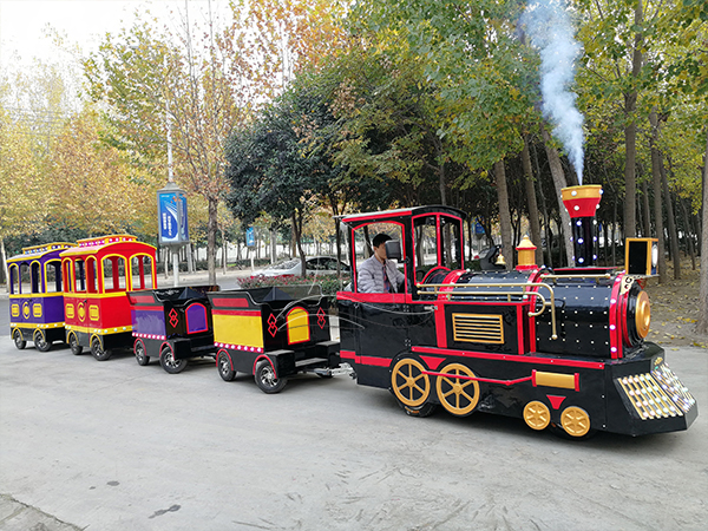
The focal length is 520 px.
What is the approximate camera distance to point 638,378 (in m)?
4.48

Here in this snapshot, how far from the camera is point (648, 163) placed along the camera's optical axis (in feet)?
72.8

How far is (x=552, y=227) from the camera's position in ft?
155

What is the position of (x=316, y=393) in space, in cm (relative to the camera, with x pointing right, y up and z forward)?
(-50, -172, 701)

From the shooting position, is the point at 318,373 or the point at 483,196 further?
the point at 483,196

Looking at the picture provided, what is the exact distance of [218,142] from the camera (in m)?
15.7

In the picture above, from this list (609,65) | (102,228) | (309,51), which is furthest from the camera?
(102,228)

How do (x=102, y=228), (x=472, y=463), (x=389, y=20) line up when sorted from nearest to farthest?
1. (x=472, y=463)
2. (x=389, y=20)
3. (x=102, y=228)

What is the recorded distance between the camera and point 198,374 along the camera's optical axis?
854 cm

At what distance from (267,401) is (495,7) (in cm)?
793

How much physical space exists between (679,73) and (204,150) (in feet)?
37.5

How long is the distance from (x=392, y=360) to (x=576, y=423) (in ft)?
6.62

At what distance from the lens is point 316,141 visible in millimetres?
14102

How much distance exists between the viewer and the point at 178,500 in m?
3.98

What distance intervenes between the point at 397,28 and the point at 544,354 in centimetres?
836

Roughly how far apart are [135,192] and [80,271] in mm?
20086

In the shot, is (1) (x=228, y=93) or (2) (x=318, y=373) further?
(1) (x=228, y=93)

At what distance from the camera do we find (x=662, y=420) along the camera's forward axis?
4324 mm

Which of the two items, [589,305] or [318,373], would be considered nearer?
[589,305]

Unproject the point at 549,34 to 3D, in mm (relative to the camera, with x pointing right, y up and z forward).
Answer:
(3878, 4581, 10383)

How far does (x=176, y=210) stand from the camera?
12508 mm

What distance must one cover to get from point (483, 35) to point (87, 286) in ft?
29.7

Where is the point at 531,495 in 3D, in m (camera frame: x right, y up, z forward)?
(1.29, -1.66, 3.79)
